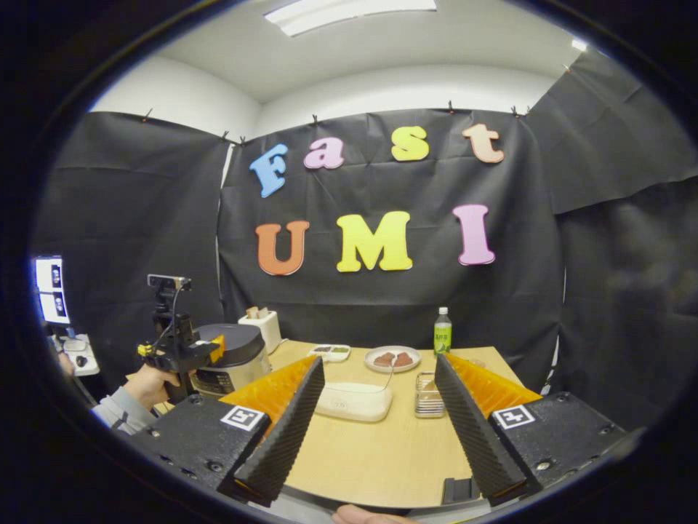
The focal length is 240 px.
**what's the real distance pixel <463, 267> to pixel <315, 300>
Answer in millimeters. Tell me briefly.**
Roughly 706 millimetres in a straight line.

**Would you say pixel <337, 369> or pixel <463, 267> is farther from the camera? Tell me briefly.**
Pixel <463, 267> is further.

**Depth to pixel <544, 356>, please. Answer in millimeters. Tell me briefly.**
744 millimetres from the camera.

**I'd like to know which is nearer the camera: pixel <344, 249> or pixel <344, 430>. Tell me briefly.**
Pixel <344, 430> is nearer the lens.

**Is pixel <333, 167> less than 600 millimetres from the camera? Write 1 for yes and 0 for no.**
0

